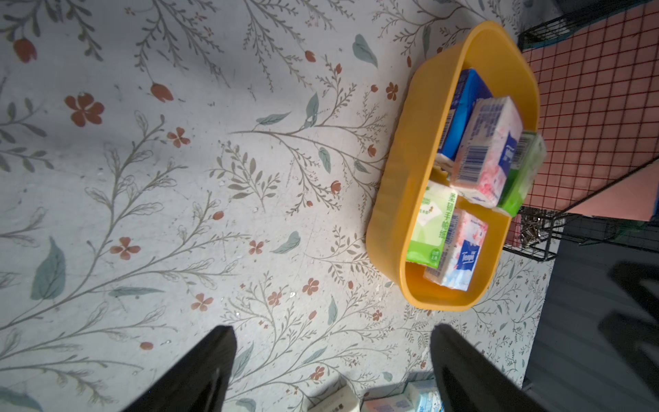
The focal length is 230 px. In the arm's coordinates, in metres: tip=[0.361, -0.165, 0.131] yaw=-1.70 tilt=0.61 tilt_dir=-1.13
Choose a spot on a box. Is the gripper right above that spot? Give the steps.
Box: pixel (399, 186)
Where the gripper would land: (259, 251)
Error right in the picture ≈ 0.114 m
Error up in the picture ≈ 0.049 m
Picture right, in the arm's axes = (cos(yaw), sin(yaw)) = (cos(-1.70), sin(-1.70)) = (-0.129, -0.992)
Picture up, in the arm's axes = (-sin(yaw), cos(yaw)) = (0.992, -0.129)
Move = error right · picture right + error up · picture up = 0.114 · (-0.129, -0.992) + 0.049 · (0.992, -0.129) = (0.034, -0.119) m
Target = tip + move = (0.361, -0.165) + (0.034, -0.119) = (0.395, -0.284) m
Length of the move = √(0.034² + (-0.119)²) = 0.124 m
Lined up (within 0.02 m)? 0.124 ≥ 0.02, so no
